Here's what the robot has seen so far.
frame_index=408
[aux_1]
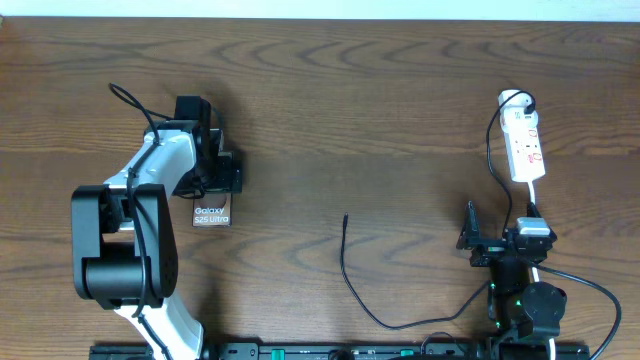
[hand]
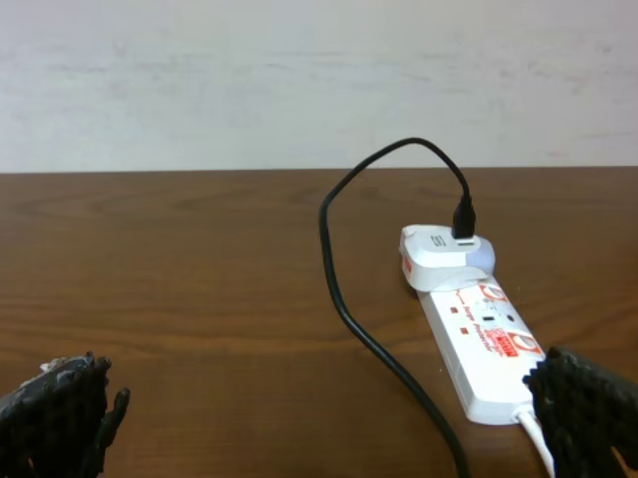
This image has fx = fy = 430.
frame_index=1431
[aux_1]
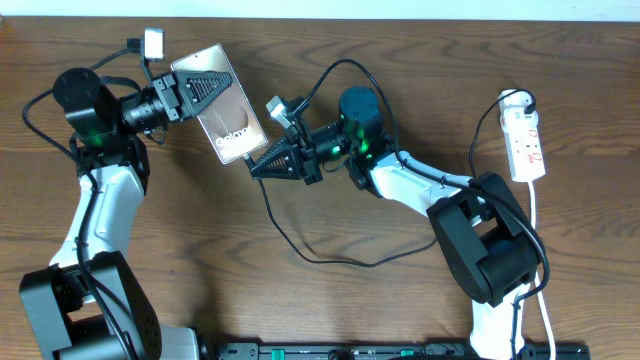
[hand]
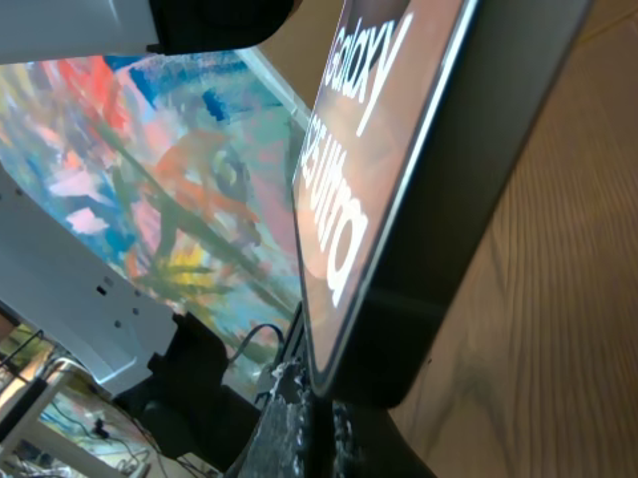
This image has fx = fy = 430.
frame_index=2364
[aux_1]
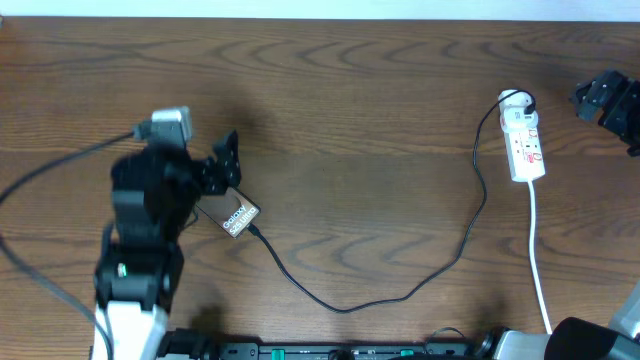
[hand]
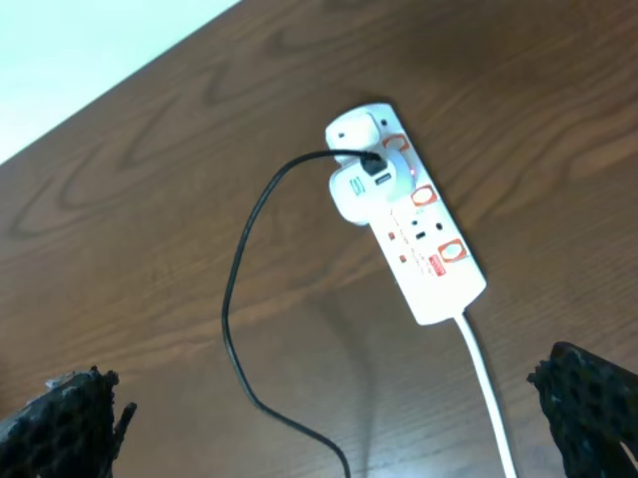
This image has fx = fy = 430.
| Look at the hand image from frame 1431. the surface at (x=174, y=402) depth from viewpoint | 13.1 inches |
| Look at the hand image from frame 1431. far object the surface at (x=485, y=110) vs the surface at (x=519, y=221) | The surface at (x=519, y=221) |
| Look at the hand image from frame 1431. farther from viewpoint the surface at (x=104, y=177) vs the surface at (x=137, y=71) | The surface at (x=104, y=177) |
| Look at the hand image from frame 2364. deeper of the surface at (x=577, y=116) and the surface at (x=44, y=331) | The surface at (x=44, y=331) |
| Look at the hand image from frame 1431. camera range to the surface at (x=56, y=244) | 11.7 inches |
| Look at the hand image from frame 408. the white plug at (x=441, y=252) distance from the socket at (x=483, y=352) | 3.3 inches |
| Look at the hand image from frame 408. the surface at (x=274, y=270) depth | 16.0 inches |
